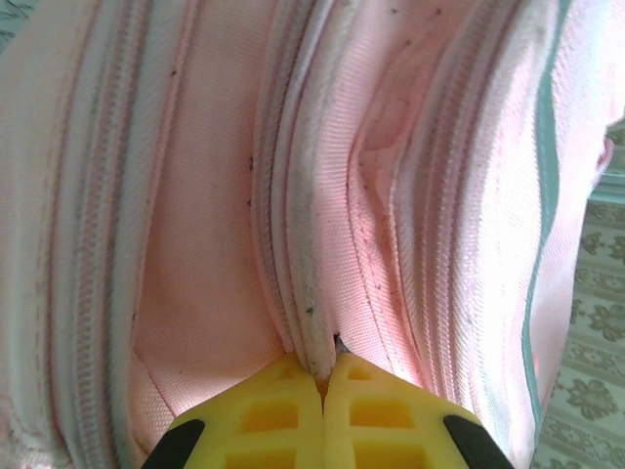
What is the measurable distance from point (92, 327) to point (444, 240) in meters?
0.082

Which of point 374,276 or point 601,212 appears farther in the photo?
point 601,212

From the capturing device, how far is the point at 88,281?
7.9 centimetres

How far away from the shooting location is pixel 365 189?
93 mm

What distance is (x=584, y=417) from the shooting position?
637mm

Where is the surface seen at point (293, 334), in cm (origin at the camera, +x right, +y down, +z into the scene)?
(-0.5, 2.4, 9.2)

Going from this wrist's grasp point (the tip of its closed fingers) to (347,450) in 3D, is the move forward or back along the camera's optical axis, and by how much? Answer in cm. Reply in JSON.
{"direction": "back", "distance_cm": 3.9}

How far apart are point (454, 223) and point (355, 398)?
0.046 meters

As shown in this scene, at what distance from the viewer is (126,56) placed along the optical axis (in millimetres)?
75

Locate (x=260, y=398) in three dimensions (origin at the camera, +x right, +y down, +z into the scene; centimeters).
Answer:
(-1.0, 3.1, 7.1)

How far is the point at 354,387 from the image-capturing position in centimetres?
7.3

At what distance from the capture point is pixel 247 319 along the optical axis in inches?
3.79

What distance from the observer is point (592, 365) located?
658mm

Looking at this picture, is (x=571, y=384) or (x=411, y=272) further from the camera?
(x=571, y=384)

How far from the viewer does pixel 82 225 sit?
7.8 cm

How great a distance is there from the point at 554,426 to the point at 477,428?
0.772 m

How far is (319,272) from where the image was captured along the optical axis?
3.49 inches

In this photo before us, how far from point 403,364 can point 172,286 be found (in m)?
0.068

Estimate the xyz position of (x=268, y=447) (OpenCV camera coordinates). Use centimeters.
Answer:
(-0.7, 3.2, 5.8)

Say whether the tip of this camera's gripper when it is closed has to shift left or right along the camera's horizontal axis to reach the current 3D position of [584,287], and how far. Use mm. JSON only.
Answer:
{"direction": "right", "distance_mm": 506}

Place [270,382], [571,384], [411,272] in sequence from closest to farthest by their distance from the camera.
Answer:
[270,382] < [411,272] < [571,384]

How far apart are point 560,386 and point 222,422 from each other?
2.607 ft

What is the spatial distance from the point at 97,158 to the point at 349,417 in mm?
70

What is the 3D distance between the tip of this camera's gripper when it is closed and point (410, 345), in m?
0.029

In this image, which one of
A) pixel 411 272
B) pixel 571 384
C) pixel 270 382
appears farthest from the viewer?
pixel 571 384

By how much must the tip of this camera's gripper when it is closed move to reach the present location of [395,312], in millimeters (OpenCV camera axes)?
(20, -13, 10)

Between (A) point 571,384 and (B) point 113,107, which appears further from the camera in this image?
(A) point 571,384
